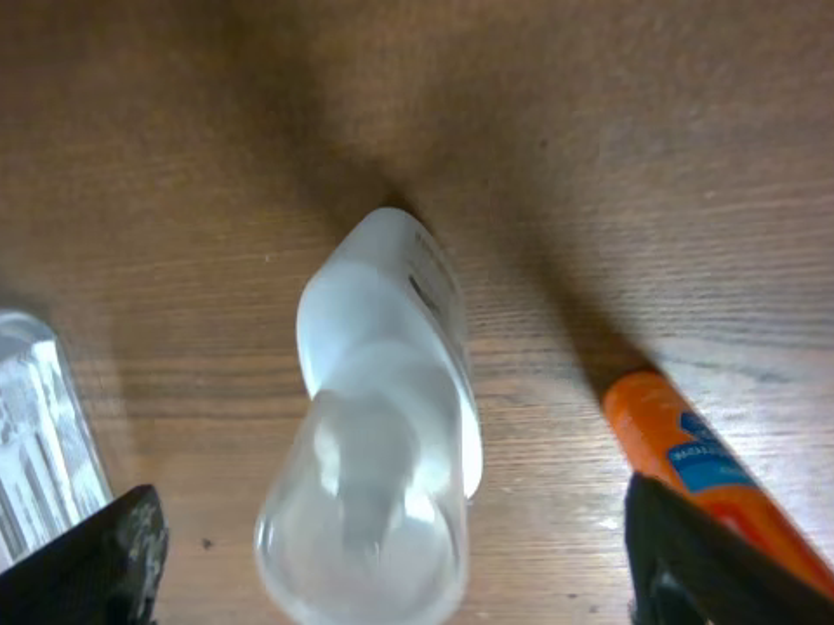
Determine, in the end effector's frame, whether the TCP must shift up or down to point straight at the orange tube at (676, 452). It's down in the gripper's frame.
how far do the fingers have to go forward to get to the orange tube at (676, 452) It's 6.0 centimetres.
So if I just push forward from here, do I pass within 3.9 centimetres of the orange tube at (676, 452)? No
